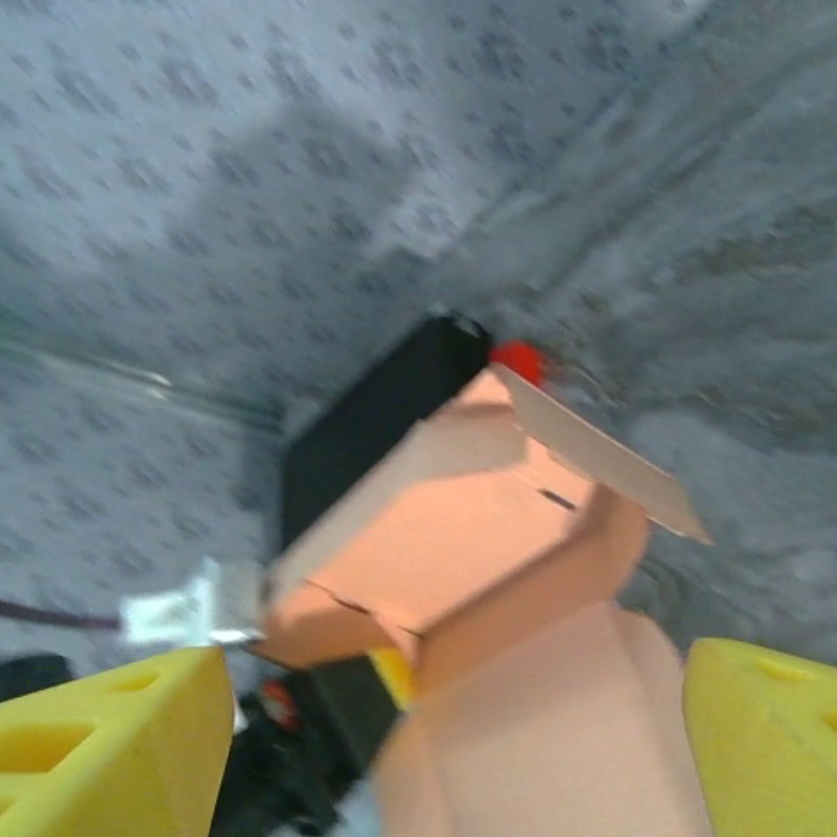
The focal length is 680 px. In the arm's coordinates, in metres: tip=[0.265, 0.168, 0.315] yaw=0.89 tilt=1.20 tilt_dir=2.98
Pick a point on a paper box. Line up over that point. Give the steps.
Paper box: pixel (501, 576)
Where the gripper would land: right of the image
Gap right in the image ≈ -0.173 m
Gap up in the image ≈ 0.081 m
Image right, in the arm's axes = (cos(yaw), sin(yaw)) = (cos(0.89), sin(0.89)) = (0.629, 0.777)
Image up, in the arm's axes = (-sin(yaw), cos(yaw)) = (-0.777, 0.629)
Move = gap right * image right + gap up * image up = -0.173 * (0.629, 0.777) + 0.081 * (-0.777, 0.629) = (-0.172, -0.083) m
New position = tip + move = (0.265, 0.168) + (-0.172, -0.083) = (0.093, 0.085) m
Distance to move = sqrt((-0.172)^2 + (-0.083)^2) = 0.191 m
Already lined up (within 0.02 m)? 0.191 >= 0.02, so no
